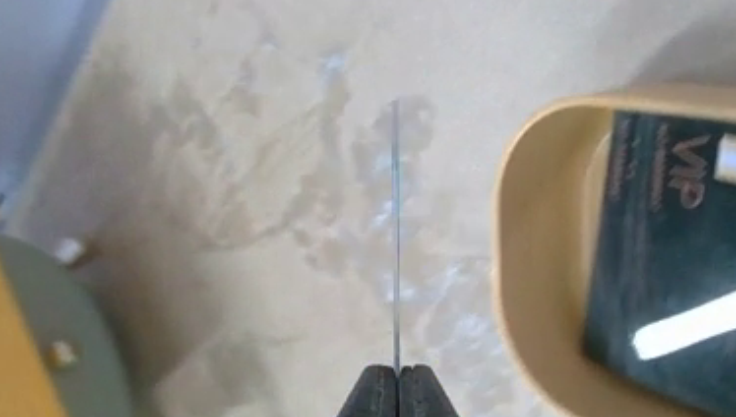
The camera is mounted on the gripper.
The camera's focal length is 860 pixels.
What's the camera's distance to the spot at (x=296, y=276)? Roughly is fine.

The spot at (x=296, y=276) is at a depth of 0.45 meters.

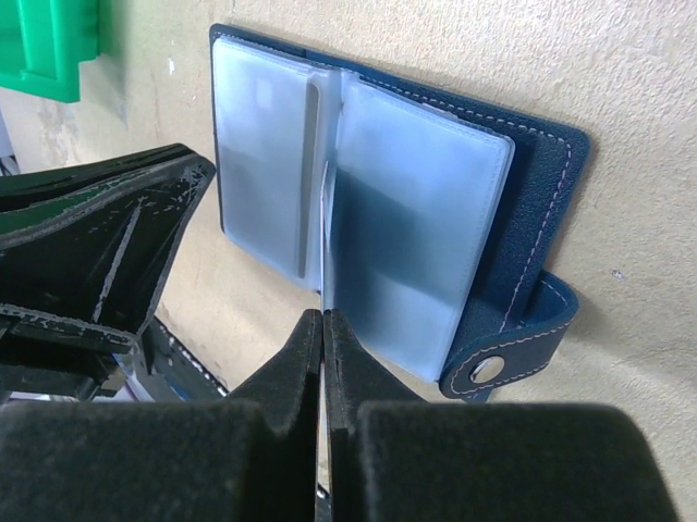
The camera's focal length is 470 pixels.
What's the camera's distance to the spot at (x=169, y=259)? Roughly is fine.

The spot at (x=169, y=259) is at a depth of 0.19 meters.

